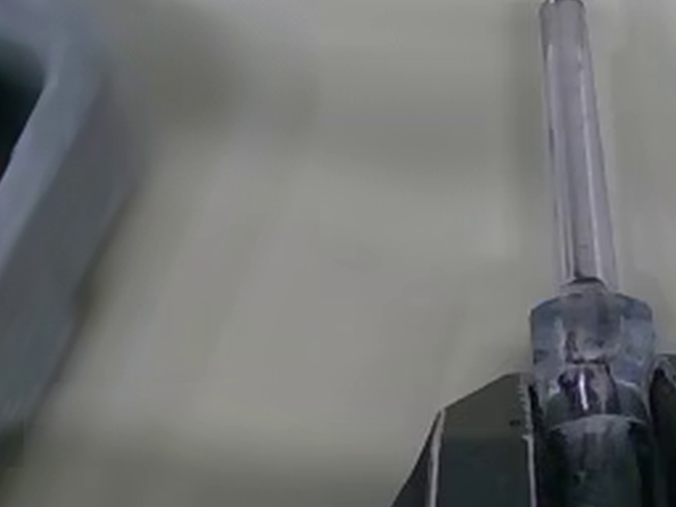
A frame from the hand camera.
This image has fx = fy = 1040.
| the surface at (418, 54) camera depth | 12.4 centimeters |
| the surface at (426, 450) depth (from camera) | 8.1 centimeters |
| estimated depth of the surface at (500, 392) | 9.2 centimeters |
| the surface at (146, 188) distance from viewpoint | 11.8 centimeters |
